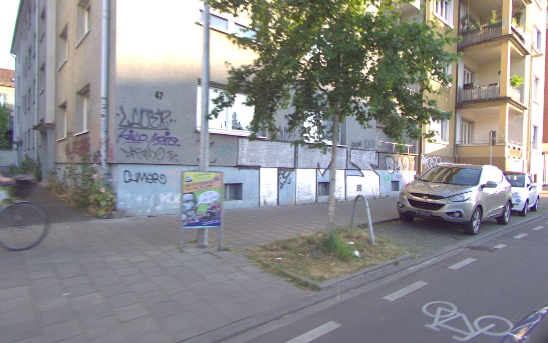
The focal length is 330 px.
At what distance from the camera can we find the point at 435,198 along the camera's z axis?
814cm

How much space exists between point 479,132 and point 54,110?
2568 centimetres

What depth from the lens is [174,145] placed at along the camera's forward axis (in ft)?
26.6

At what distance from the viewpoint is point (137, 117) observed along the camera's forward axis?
292 inches

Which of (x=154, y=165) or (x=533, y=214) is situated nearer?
(x=154, y=165)

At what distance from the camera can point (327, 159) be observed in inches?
482

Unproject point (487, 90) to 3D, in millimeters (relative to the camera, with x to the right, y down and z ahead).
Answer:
(12525, -4601, 20039)

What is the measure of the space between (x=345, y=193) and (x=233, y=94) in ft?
27.5

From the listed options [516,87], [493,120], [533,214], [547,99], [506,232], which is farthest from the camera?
[547,99]

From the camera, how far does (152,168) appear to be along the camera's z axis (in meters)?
7.80

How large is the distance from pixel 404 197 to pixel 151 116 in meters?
6.67

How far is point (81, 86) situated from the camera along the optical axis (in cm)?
959

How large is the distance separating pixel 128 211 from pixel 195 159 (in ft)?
6.84

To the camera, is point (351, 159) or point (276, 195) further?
point (351, 159)

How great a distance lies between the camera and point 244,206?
978 centimetres

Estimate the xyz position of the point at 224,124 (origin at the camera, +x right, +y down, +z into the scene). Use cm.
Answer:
(-150, -137, 981)

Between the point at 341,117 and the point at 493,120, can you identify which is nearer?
the point at 341,117

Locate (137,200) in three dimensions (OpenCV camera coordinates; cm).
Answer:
(-323, 67, 758)

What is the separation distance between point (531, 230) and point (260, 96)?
789cm

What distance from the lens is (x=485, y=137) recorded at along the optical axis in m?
23.4

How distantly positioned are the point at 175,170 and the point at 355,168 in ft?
26.0

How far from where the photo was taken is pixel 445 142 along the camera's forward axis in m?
19.7

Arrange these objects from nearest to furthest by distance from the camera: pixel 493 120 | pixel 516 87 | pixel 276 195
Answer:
1. pixel 276 195
2. pixel 516 87
3. pixel 493 120
